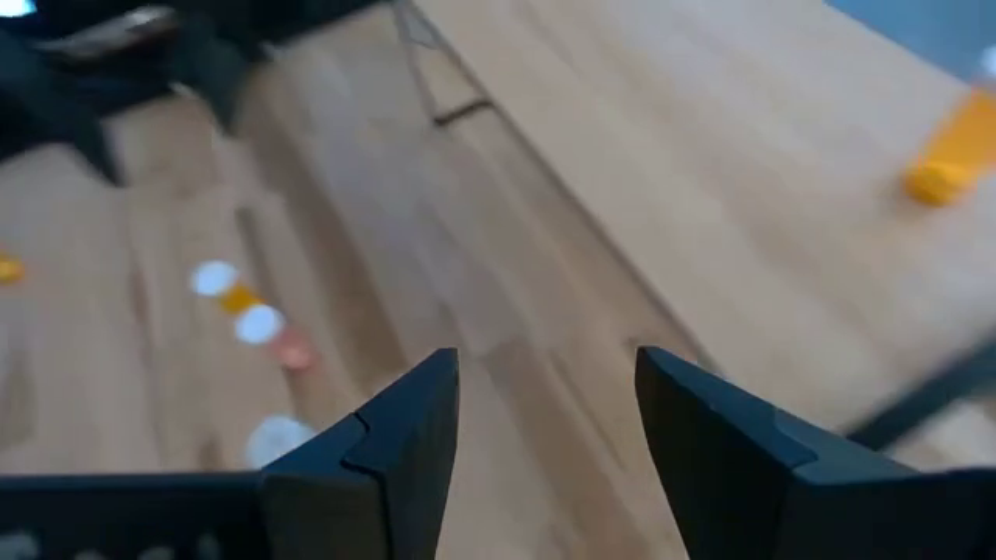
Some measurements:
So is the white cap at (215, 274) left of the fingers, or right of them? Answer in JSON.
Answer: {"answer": "left"}
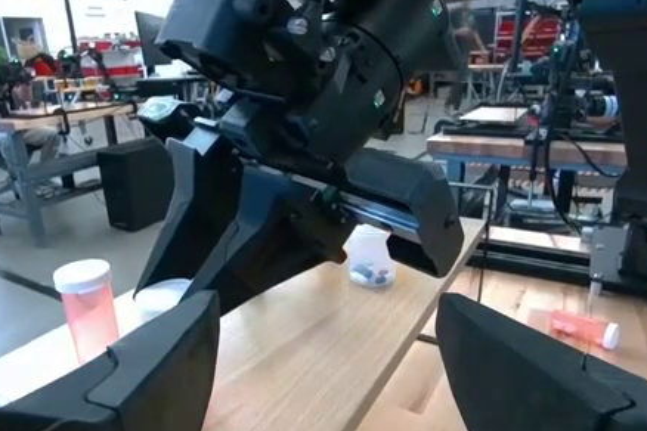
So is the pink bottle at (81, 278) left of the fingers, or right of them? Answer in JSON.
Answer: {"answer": "left"}
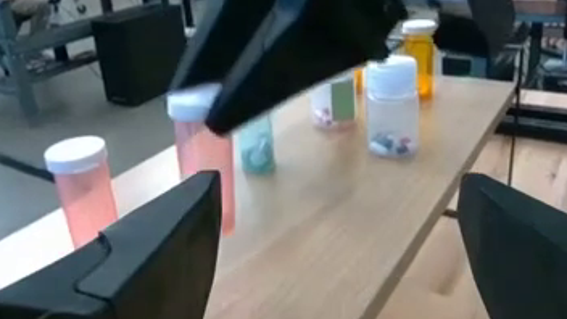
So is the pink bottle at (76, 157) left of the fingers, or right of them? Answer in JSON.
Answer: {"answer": "left"}
